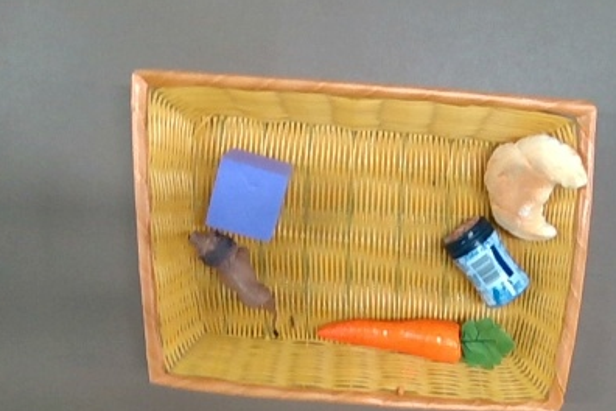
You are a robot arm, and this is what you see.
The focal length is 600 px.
Give me the depth of the purple cube @ (249,186). In inches, please. 20.4 in
Sanity check: how long is the small blue-white can @ (475,245) really? In inches, please. 3.3 in
Could you tell me the width of the small blue-white can @ (475,245)? In inches, please. 1.6 in
More than 20 in wide: is that true of the yellow tray @ (388,162)? (yes/no) no
